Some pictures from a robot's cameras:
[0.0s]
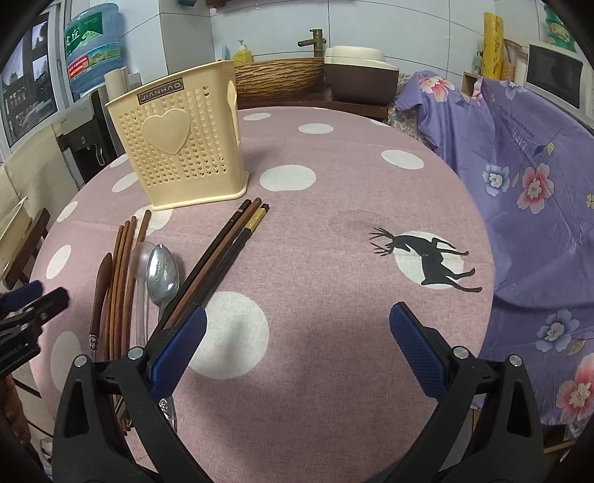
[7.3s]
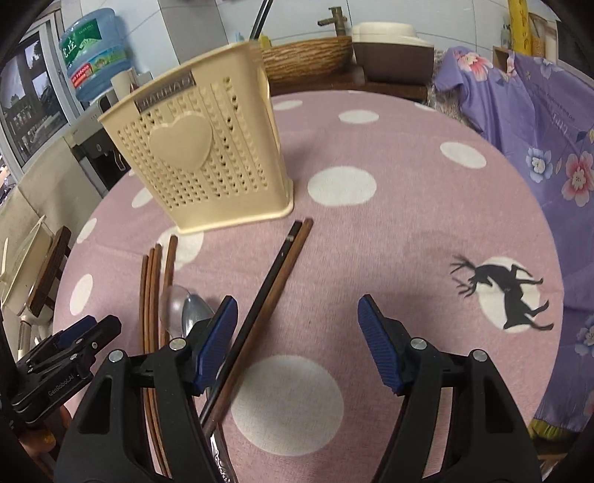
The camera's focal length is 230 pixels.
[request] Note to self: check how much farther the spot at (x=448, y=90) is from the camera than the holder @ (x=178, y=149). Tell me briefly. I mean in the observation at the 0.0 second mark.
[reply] My estimate is 10.6 inches.
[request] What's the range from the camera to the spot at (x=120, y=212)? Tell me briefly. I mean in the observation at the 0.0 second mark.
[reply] The spot at (x=120, y=212) sits about 10.3 inches away.
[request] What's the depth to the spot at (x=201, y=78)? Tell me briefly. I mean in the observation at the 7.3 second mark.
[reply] That's 4.3 inches.
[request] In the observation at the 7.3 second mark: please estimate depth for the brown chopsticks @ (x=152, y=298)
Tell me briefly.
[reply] The depth is 6.7 inches.
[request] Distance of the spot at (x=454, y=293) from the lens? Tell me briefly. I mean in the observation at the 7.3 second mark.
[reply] It's about 5.1 inches away.
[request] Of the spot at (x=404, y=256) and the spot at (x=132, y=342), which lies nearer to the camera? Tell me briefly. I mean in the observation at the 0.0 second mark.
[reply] It's the spot at (x=132, y=342).
